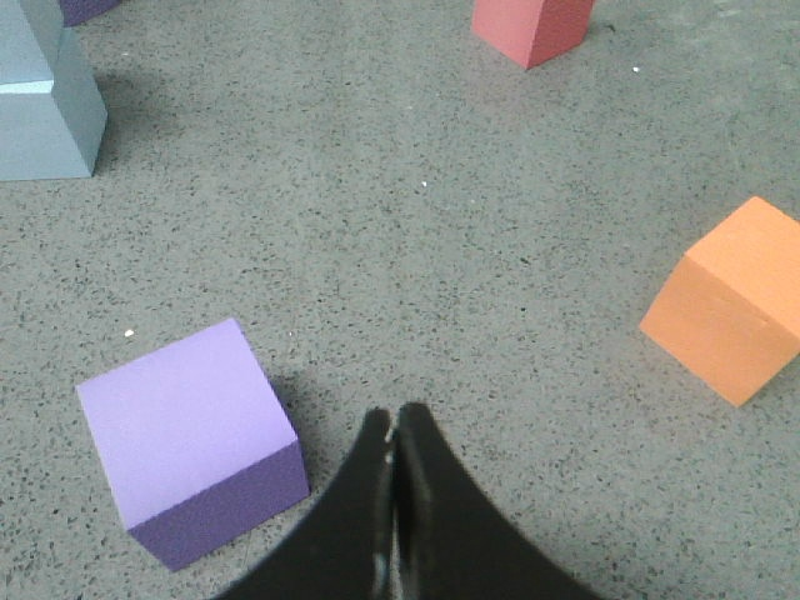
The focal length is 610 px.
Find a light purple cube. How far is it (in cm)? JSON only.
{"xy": [189, 438], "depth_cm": 21.7}
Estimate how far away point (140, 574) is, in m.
0.244
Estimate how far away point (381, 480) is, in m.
0.087
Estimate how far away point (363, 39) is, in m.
0.468
